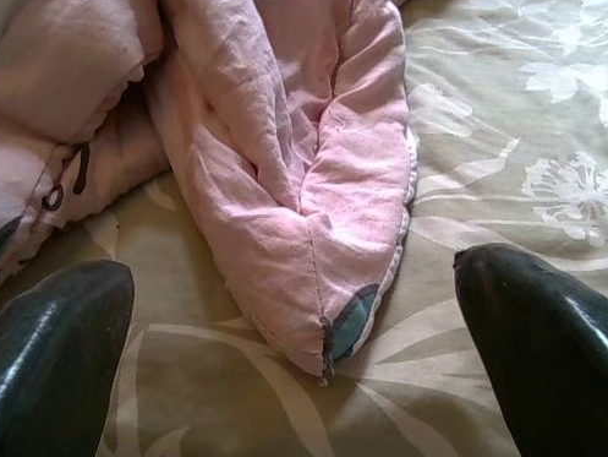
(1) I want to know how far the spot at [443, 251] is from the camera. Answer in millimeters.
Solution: The camera is separated from the spot at [443, 251] by 194 mm.
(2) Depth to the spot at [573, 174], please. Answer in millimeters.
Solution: Relative to the camera, the spot at [573, 174] sits at a depth of 213 mm.
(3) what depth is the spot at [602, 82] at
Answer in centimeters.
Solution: From where the picture was taken, the spot at [602, 82] is about 24.8 cm away.
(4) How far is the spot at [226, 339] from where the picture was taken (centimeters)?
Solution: From the viewpoint of this photo, the spot at [226, 339] is 18.0 cm away.
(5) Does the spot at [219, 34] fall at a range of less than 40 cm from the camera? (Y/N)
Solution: Y
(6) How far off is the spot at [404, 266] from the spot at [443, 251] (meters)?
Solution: Measured in 3D, the distance from the spot at [443, 251] to the spot at [404, 266] is 0.017 m.
